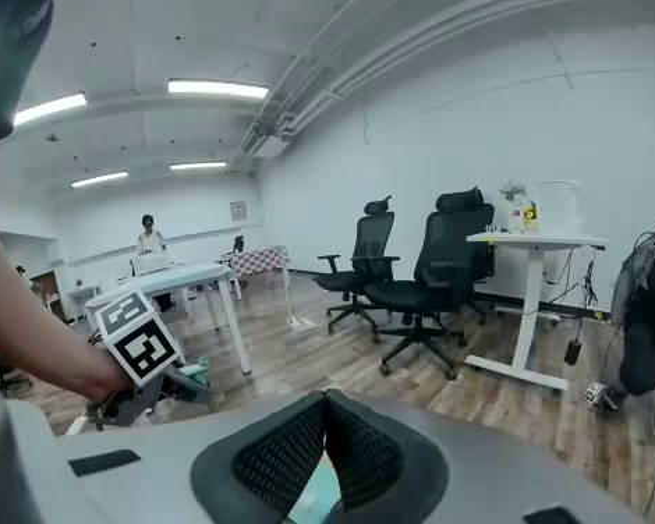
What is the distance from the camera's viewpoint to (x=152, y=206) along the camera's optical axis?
4.379 meters

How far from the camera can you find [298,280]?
163.20 inches

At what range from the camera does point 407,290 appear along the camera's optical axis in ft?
4.005

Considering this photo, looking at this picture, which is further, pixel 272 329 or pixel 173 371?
pixel 272 329

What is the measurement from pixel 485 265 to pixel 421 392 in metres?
1.198

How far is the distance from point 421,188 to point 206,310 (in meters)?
3.475

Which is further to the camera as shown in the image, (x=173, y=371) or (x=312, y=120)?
(x=312, y=120)

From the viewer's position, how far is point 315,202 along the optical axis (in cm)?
403.8

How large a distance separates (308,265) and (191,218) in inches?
134.12

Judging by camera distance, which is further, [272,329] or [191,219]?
[191,219]

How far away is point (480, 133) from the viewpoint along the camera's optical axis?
1694mm

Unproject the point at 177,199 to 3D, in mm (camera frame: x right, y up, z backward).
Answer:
(-3831, 1687, -4732)

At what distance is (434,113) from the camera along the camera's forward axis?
2.024 metres

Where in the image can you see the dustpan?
[315,498]

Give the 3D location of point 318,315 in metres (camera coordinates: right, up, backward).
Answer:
(-0.099, -0.581, -2.226)

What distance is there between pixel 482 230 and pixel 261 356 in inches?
70.46

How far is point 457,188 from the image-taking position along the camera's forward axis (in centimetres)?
201.8

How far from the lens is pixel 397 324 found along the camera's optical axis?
1.768 meters
